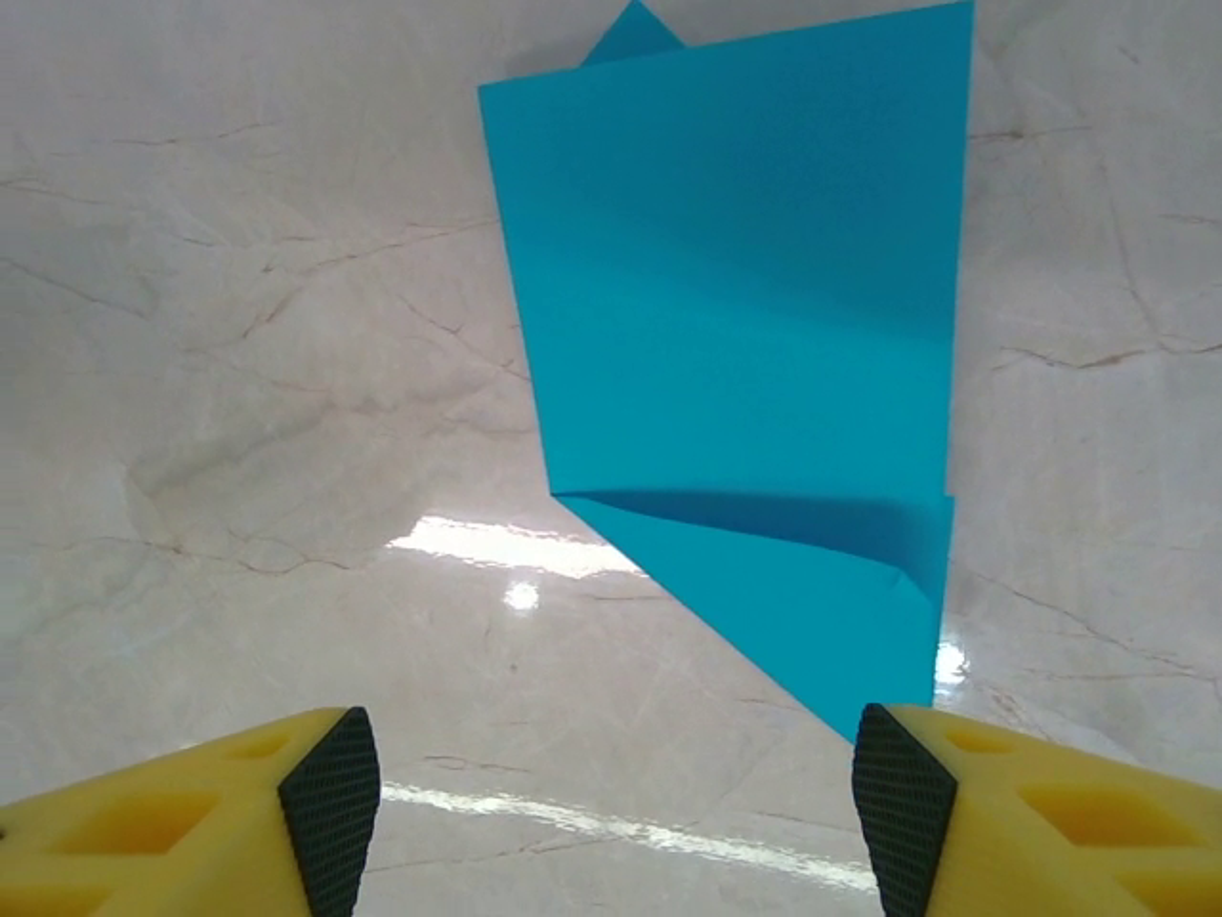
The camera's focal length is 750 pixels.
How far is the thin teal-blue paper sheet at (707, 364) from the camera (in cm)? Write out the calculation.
True size ≈ 9.4 cm
Opposite edges: (529, 357), (950, 374)
Size in pixels = sqrt((950 - 529)^2 + (374 - 357)^2) = 421 px
Distance = focal length * true size / size in pixels = 750 * 9.4 / 421 = 16.7 cm
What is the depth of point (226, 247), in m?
0.185
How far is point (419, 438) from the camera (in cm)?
19.5
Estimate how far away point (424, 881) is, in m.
0.246
